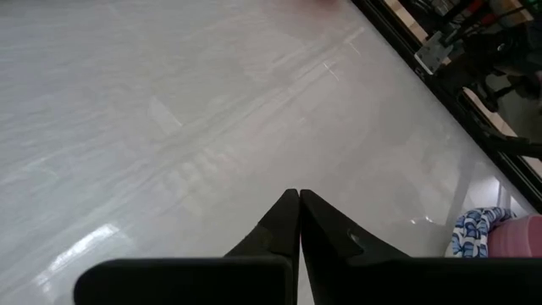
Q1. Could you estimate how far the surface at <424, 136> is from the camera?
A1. Around 44.6 centimetres.

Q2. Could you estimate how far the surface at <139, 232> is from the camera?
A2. Around 19.6 centimetres.

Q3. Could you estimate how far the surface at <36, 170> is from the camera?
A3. Around 18.3 centimetres.

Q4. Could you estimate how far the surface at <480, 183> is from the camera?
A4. Around 46.8 centimetres.

